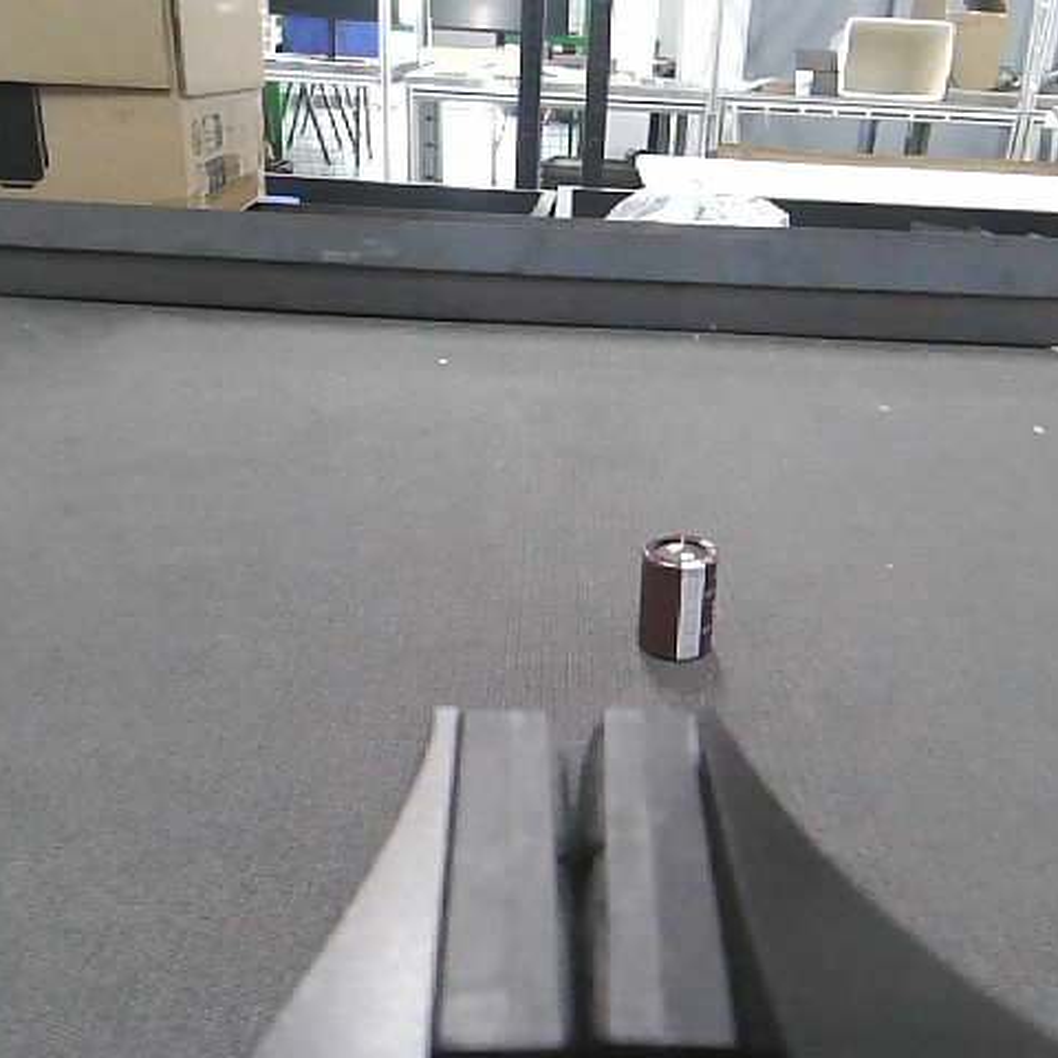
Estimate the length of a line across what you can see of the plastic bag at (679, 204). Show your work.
Real span ≈ 22.1 cm
Edge pixels: (623, 202), (779, 208)
Span in the image = √((779 − 623)² + (208 − 202)²) = 156 px
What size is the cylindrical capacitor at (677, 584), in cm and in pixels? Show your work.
Real span ≈ 4.9 cm
Edge pixels: (677, 536), (677, 660)
Span in the image = 660 − 536 = 124 px
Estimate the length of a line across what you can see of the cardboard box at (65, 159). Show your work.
Real span ≈ 8.3 cm
Edge pixels: (64, 199), (67, 88)
Span in the image = √((67 − 64)² + (199 − 88)²) = 111 px
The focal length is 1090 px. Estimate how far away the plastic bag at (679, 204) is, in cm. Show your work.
Distance from the camera = focal length × real span ÷ span in the image = 1090 × 22.1 ÷ 156 = 154.4 cm
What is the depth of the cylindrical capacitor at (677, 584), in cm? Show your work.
Distance from the camera = focal length × real span ÷ span in the image = 1090 × 4.9 ÷ 124 = 43.1 cm
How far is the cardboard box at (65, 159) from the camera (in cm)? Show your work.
Distance from the camera = focal length × real span ÷ span in the image = 1090 × 8.3 ÷ 111 = 81.5 cm
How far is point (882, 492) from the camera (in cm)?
59.9
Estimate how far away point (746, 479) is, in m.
0.609
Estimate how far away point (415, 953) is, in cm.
8.0
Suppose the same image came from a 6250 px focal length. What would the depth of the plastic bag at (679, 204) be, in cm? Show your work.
Distance from the camera = focal length × real span ÷ span in the image = 6250 × 22.1 ÷ 156 = 885.4 cm
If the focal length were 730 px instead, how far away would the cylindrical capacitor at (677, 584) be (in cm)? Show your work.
Distance from the camera = focal length × real span ÷ span in the image = 730 × 4.9 ÷ 124 = 28.8 cm
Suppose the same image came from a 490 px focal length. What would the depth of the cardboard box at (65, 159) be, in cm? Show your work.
Distance from the camera = focal length × real span ÷ span in the image = 490 × 8.3 ÷ 111 = 36.6 cm
